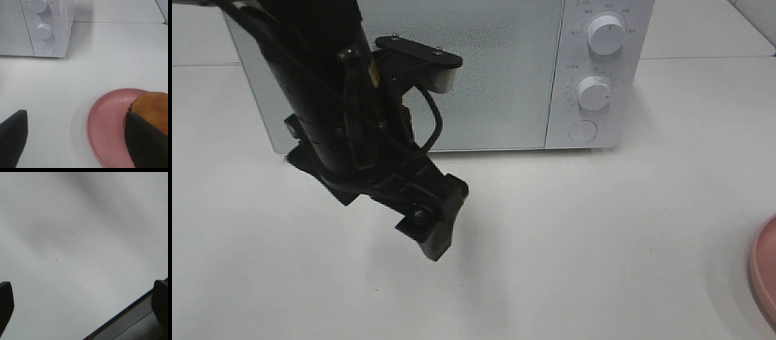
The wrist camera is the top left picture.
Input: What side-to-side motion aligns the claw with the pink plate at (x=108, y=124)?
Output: Right 2.6 in
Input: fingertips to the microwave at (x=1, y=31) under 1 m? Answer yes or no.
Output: Yes
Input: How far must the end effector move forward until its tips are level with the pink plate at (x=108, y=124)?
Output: Roughly 8.2 in
